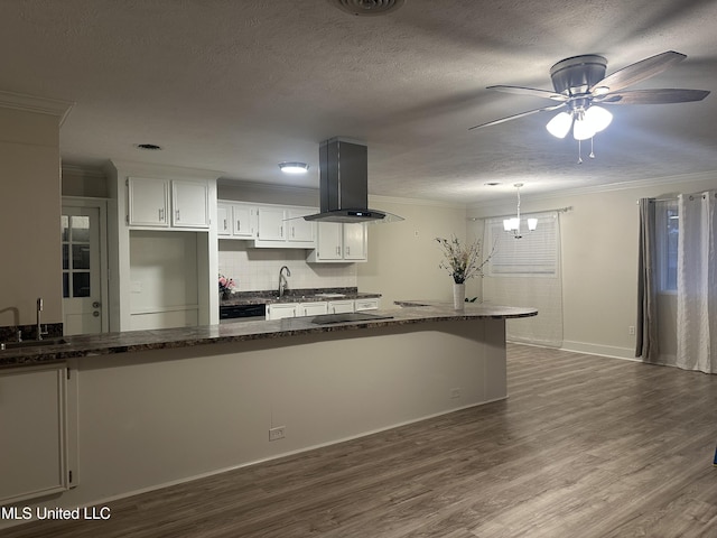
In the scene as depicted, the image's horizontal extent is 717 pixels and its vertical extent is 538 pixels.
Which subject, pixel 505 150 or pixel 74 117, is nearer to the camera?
pixel 74 117

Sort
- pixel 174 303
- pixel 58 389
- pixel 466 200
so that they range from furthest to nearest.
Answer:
pixel 466 200
pixel 174 303
pixel 58 389

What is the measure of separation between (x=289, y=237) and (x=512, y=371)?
337cm

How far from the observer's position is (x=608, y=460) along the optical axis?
129 inches

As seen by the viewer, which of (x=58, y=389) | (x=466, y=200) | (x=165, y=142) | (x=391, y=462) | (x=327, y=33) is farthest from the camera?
(x=466, y=200)

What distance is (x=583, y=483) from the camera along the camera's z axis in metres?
2.95

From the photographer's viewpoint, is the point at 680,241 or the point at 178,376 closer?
the point at 178,376

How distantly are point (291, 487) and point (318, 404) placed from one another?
719mm

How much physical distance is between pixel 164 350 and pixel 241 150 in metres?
2.20

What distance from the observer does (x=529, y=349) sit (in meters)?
7.55

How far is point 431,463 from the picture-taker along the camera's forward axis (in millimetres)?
3285

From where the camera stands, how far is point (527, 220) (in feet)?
25.7

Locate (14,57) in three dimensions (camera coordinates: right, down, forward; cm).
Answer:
(-175, -107, 245)

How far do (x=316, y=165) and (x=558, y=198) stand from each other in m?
4.19

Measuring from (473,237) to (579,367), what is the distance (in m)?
3.30

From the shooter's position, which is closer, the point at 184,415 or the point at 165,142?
the point at 184,415

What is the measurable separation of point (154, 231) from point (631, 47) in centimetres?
497

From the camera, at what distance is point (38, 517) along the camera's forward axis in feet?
8.70

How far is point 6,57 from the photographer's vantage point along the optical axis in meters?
2.45

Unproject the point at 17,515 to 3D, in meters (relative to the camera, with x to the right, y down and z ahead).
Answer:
(-1.85, 1.33, 2.61)

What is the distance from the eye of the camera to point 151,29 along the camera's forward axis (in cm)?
217

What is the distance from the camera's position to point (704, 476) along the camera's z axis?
3016 mm

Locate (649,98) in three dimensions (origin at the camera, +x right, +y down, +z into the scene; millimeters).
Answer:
(1523, -895, 2520)
